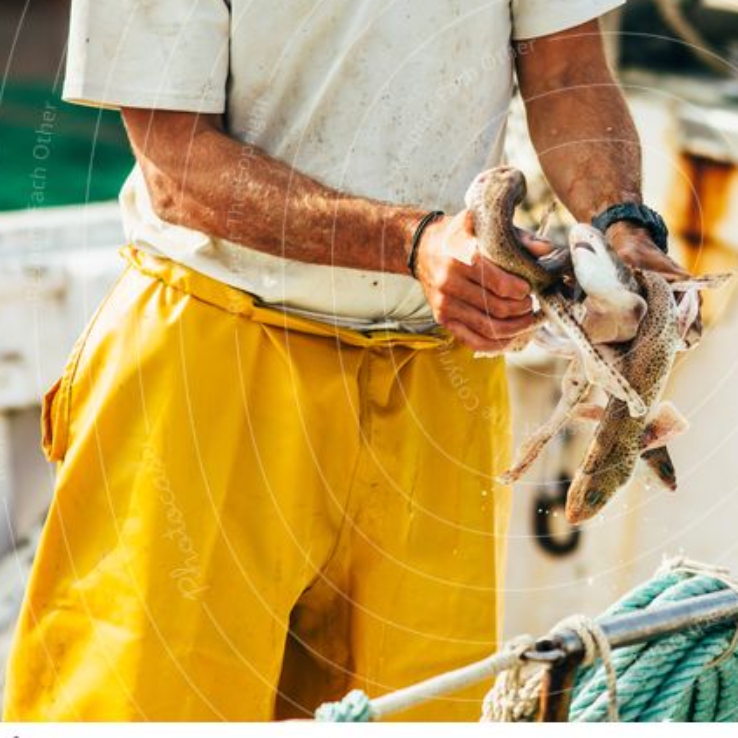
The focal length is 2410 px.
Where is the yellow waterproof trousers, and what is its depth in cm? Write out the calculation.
Pixel: (257, 512)
Opposite edges: (34, 564), (508, 452)
Apparent size = sqrt((508 - 34)^2 + (564 - 452)^2) = 487 px
Physical size ≈ 50.1 cm
Depth = focal length * physical size / apparent size = 2410 * 50.1 / 487 = 247.9 cm
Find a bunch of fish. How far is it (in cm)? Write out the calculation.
Pixel: (595, 344)
Opposite edges: (508, 166), (669, 487)
Apparent size = sqrt((669 - 508)^2 + (487 - 166)^2) = 359 px
Physical size ≈ 32.8 cm
Depth = focal length * physical size / apparent size = 2410 * 32.8 / 359 = 220.2 cm
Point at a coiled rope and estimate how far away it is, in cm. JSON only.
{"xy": [623, 674], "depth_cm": 218.6}
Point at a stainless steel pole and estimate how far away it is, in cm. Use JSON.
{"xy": [703, 608], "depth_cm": 217.3}
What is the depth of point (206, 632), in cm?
246.6
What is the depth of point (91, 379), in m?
2.472
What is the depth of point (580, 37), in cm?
258.8
